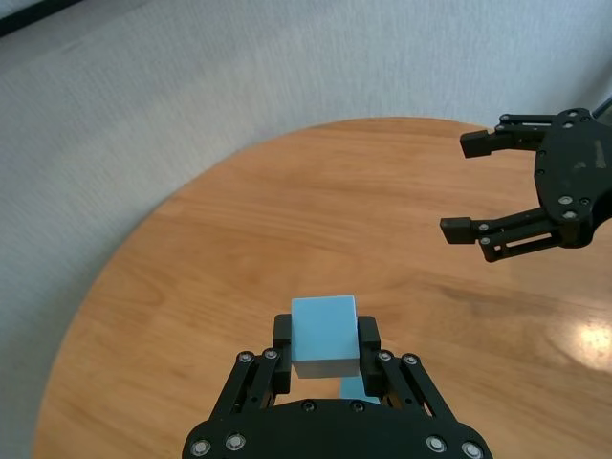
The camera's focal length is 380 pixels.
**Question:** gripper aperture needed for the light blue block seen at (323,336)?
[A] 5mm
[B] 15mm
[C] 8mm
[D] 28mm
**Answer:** D

